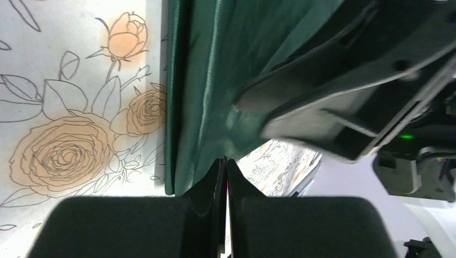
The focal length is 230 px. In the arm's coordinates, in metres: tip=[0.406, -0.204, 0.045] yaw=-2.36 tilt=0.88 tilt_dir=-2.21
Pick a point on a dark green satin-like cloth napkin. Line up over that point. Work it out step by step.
Dark green satin-like cloth napkin: at (233, 37)
Going straight down, the gripper lands at: (200, 143)
Error right in the picture ≈ 0.039 m
Error up in the picture ≈ 0.061 m
Picture right, in the arm's axes = (cos(yaw), sin(yaw)) = (cos(-2.36), sin(-2.36)) = (-0.710, -0.704)
Picture up, in the arm's axes = (-sin(yaw), cos(yaw)) = (0.704, -0.710)
Move = error right * picture right + error up * picture up = 0.039 * (-0.710, -0.704) + 0.061 * (0.704, -0.710) = (0.015, -0.071) m
New position = tip + move = (0.406, -0.204) + (0.015, -0.071) = (0.421, -0.275) m
Distance to move = sqrt(0.015^2 + (-0.071)^2) = 0.073 m
Lined up before the move (within 0.02 m)? 0.073 >= 0.02, so no
